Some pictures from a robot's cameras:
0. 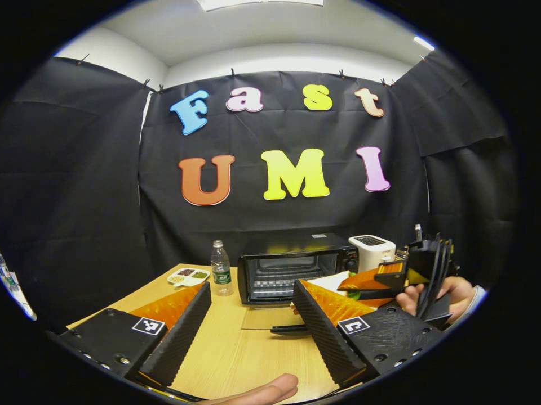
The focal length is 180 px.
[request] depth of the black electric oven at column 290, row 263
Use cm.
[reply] Roughly 63.4 centimetres.
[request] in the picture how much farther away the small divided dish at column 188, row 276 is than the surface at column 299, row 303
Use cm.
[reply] Roughly 46.7 centimetres.
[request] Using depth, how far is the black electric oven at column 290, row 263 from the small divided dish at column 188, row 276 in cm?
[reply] Roughly 39.5 centimetres.
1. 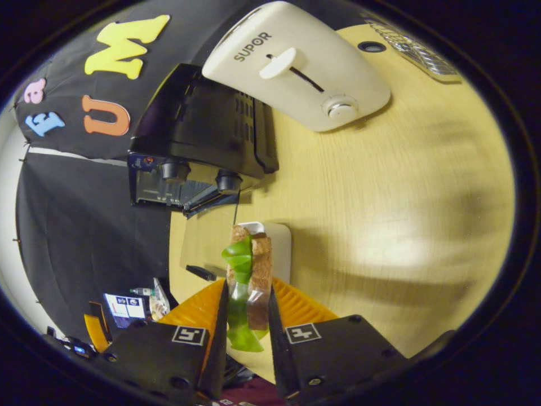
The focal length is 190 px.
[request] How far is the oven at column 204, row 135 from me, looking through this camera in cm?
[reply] Roughly 18.8 centimetres.
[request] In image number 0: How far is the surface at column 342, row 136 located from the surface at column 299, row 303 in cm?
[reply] Roughly 100.4 centimetres.
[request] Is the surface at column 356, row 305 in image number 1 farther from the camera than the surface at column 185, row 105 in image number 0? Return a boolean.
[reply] False
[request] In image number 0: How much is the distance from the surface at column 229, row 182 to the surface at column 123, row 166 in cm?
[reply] Roughly 57.4 centimetres.
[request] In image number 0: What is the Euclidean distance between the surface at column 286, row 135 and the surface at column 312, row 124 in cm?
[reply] Roughly 17.5 centimetres.
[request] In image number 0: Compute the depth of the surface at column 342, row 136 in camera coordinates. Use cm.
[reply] Roughly 89.3 centimetres.
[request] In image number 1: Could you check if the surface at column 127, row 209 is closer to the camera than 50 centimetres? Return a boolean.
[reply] False
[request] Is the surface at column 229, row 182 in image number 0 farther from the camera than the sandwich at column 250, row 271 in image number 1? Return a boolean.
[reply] True
